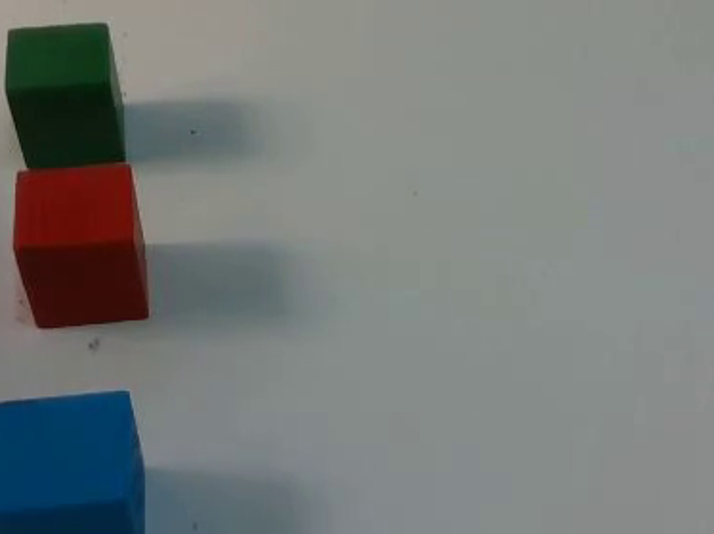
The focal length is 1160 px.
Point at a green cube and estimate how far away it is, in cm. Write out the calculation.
Position in the image: (63, 92)
Edge pixels: (8, 100), (119, 92)
Size in the image = sqrt((119 - 8)^2 + (100 - 92)^2) = 111 px
Physical size ≈ 5.1 cm
Distance = focal length * physical size / size in the image = 1160 * 5.1 / 111 = 53.3 cm
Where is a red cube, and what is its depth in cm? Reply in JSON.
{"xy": [83, 241], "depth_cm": 48.3}
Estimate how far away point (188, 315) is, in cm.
52.4
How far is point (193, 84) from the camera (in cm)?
63.8
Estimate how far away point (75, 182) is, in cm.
50.7
